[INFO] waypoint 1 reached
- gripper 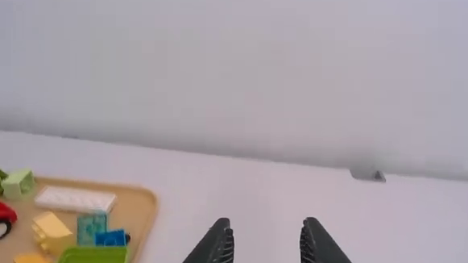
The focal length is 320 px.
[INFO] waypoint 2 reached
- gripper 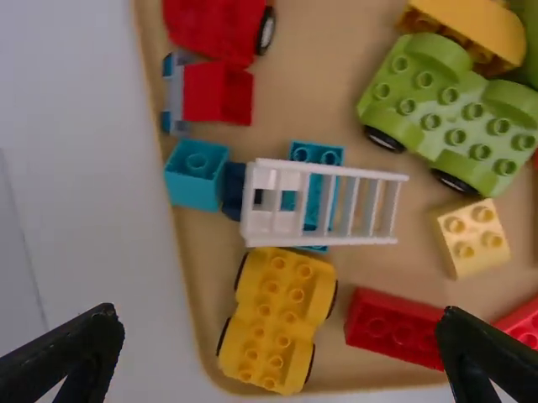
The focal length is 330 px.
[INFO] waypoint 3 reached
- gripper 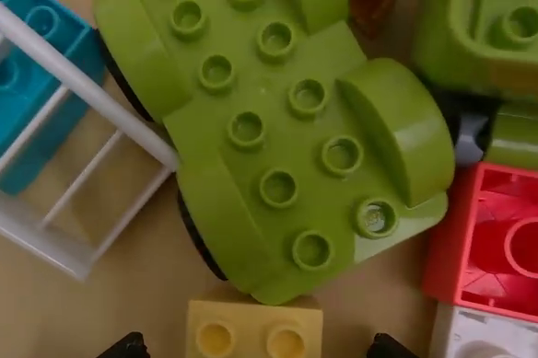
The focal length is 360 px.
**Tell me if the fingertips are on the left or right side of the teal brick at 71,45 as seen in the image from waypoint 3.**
right

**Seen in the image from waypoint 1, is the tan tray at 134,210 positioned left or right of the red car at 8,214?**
right

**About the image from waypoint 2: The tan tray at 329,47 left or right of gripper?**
right

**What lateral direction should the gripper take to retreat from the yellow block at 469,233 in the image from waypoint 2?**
left

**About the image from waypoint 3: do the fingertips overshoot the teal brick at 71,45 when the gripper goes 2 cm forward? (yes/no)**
no

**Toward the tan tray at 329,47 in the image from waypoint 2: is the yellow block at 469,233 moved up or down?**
up

